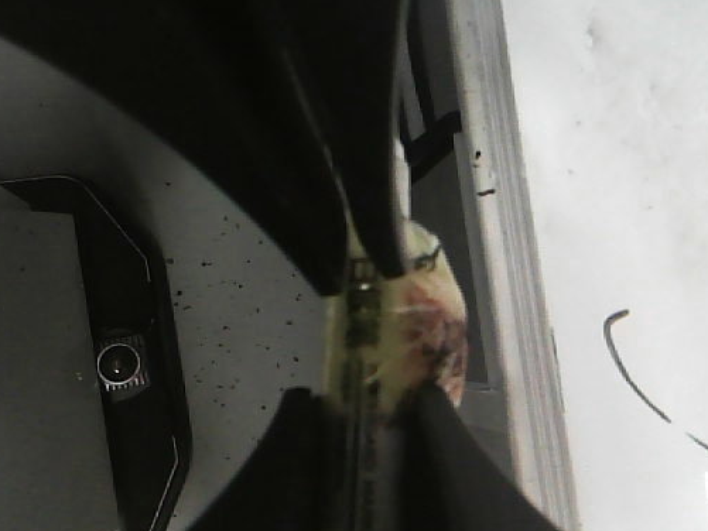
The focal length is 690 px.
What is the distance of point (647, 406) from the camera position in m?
0.22

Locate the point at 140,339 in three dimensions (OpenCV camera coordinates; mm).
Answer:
(-269, 93, 886)

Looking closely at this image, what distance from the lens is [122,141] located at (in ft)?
3.50

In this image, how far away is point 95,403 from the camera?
816 millimetres

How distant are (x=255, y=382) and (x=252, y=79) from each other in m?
0.99

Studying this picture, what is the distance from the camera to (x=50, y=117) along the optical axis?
1060 mm

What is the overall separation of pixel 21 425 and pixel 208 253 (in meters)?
0.43

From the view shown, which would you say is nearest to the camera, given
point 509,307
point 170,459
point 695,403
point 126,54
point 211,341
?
point 126,54

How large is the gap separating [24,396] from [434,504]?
2.311 feet

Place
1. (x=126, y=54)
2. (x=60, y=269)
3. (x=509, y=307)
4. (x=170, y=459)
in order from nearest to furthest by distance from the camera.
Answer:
(x=126, y=54) → (x=509, y=307) → (x=60, y=269) → (x=170, y=459)

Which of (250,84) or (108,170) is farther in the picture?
(108,170)

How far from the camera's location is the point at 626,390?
224mm

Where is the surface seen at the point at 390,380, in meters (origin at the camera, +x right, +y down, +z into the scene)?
(0.006, 0.019, 0.115)

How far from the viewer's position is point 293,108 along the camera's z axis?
9.0 cm

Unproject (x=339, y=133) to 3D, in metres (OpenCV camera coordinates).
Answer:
(-0.002, -0.017, 0.091)

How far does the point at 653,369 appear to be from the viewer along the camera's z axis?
220mm

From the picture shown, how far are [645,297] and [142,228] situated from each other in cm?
92.5

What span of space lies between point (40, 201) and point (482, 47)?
0.79 metres

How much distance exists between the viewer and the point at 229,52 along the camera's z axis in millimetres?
81

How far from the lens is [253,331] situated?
3.470 ft

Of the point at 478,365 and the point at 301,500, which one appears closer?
the point at 301,500

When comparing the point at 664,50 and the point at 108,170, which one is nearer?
the point at 664,50

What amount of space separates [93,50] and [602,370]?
0.20 meters
